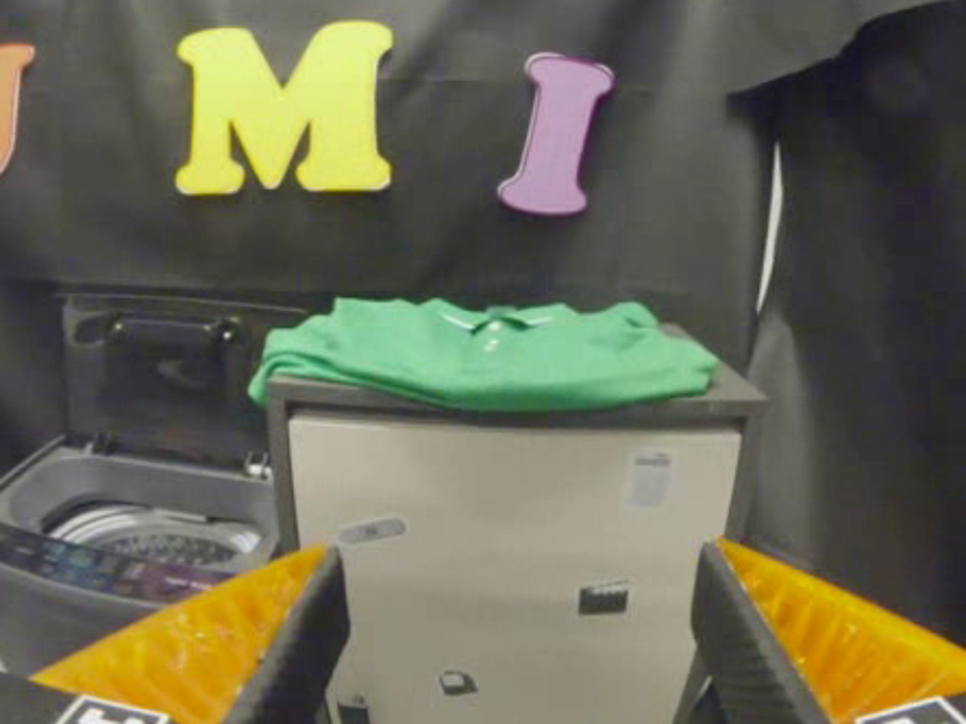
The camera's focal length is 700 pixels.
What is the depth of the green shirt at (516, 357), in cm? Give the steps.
Real size ~ 37.5 cm
Opposite edges: (262, 354), (721, 361)
Size in pixels = sqrt((721 - 262)**2 + (361 - 354)**2) = 459 px
Distance = focal length * real size / size in pixels = 700 * 37.5 / 459 = 57.2 cm
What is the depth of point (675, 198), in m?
1.121
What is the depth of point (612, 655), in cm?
55.5
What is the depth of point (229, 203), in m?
1.075
